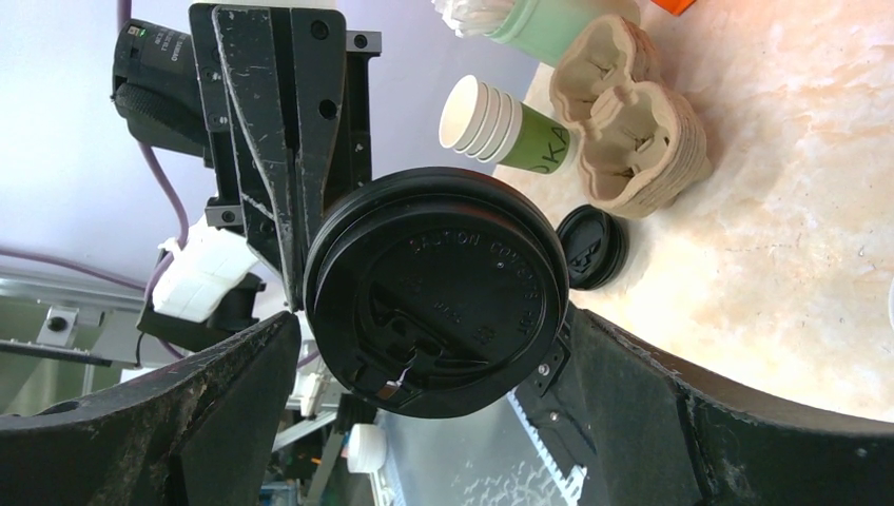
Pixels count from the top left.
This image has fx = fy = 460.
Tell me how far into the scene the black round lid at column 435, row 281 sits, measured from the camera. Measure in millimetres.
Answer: roughly 148 millimetres
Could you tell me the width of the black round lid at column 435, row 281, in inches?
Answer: roughly 3.4 inches
